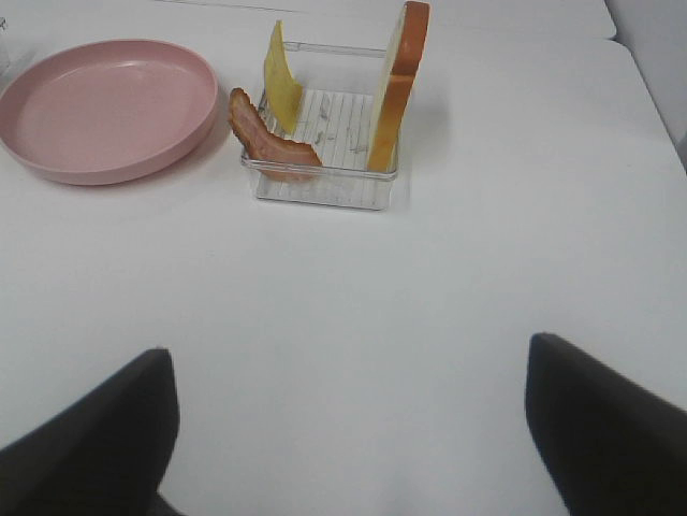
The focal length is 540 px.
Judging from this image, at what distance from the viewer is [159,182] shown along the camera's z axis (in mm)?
492

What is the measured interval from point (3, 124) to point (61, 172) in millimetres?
98

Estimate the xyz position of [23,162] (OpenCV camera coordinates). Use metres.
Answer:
(-0.275, -0.065, 0.464)

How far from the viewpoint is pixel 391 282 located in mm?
429

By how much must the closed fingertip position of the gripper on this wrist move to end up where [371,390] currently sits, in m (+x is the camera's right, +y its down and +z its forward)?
(0.019, 0.073, 0.249)

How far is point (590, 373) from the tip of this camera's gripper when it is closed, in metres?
0.050

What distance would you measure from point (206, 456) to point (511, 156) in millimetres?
383

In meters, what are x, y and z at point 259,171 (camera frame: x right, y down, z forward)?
(-0.072, -0.057, 0.456)

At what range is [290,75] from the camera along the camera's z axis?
55.7cm

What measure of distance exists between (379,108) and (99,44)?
0.326 m

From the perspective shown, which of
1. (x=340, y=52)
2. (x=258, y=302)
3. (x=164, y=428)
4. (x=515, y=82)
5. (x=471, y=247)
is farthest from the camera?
(x=515, y=82)

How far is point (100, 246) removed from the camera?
0.442 metres

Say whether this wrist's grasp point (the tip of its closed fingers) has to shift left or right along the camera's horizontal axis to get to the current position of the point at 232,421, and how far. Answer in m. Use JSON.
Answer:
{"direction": "left", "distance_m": 0.073}

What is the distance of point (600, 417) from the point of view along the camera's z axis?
0.091m

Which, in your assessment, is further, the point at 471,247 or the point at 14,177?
the point at 14,177

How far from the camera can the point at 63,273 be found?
0.423 meters

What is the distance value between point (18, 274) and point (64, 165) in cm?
12.0

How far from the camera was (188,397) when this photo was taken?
36.3 cm

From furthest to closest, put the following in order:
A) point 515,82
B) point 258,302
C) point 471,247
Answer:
point 515,82 > point 471,247 > point 258,302

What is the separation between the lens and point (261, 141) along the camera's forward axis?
1.536 ft

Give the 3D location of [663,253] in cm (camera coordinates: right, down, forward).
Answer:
(27.0, 1.2, 45.8)

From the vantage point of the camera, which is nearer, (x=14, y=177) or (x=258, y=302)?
(x=258, y=302)

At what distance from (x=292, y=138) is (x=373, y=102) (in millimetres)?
96

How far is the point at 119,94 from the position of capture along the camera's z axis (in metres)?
0.562

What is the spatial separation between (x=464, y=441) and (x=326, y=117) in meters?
0.345

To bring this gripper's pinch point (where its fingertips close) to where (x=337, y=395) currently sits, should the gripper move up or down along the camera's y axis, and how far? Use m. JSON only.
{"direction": "down", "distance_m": 0.075}

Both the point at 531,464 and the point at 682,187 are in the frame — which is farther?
the point at 682,187
